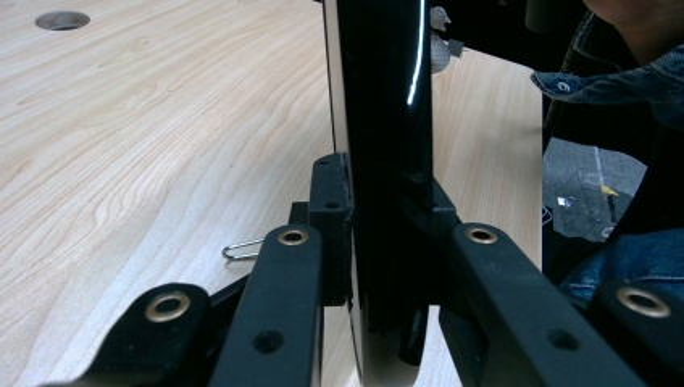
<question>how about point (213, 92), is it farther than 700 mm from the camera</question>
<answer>No</answer>
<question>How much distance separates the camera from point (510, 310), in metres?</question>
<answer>0.056 m</answer>
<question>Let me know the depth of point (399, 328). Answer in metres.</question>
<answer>0.079 m</answer>
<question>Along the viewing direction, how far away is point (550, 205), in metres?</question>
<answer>1.184 m</answer>
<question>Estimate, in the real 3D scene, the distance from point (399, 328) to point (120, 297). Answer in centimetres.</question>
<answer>17.5 cm</answer>
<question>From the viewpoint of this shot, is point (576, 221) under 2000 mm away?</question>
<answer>Yes</answer>
